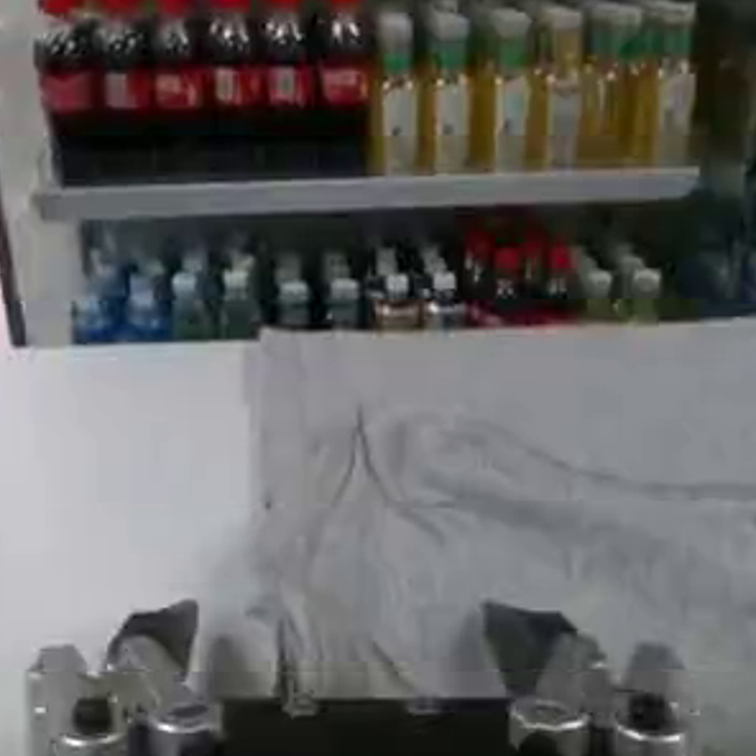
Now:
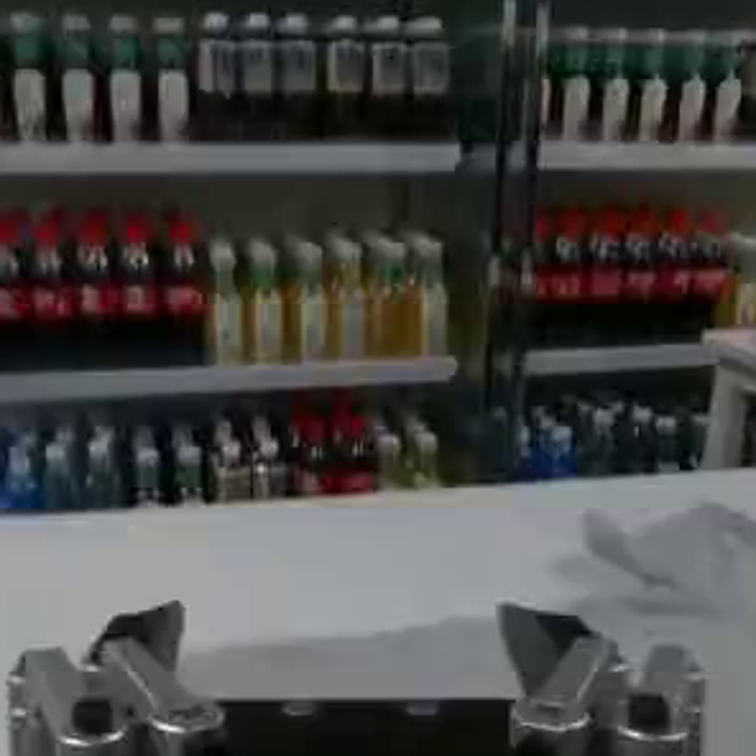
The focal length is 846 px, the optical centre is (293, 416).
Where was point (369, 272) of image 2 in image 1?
[590, 45]
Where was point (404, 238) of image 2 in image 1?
[641, 1]
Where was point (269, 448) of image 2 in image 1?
[444, 283]
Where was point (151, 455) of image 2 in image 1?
[299, 290]
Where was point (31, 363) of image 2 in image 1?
[155, 171]
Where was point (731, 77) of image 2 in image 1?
out of view
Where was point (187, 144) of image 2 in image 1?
out of view
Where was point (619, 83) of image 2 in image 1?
out of view
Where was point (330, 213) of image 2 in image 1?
out of view
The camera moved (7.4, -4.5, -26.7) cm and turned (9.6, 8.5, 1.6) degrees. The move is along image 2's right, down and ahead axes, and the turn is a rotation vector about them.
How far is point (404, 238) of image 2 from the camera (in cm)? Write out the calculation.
In image 1: (641, 1)
Lens distortion: small
With the camera's turn undone = (641, 1) rotated by (-9.6, -8.5, -1.6) degrees = (476, 172)
Shift in x = 476 - 404 = 72 px
Pixels from centre = 476 - 293 = 183 px
Depth = (focal length × move right - pixels from centre × move ahead) / shift = (846 × 7.4 - 183 × (-26.7)) / 72 = (6260.4 - (-4886.1)) / 72 = 11146.5 / 72 = 154.8 cm
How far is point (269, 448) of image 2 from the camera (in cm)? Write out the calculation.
In image 1: (444, 283)
Lens distortion: small
With the camera's turn undone = (444, 283) rotated by (-9.6, -8.5, -1.6) degrees = (314, 425)
Shift in x = 314 - 269 = 45 px
Pixels from centre = 314 - 293 = 21 px
Depth = (focal length × move right - pixels from centre × move ahead) / shift = (846 × 7.4 - 21 × (-26.7)) / 45 = (6260.4 - (-560.7)) / 45 = 6821.1 / 45 = 151.6 cm
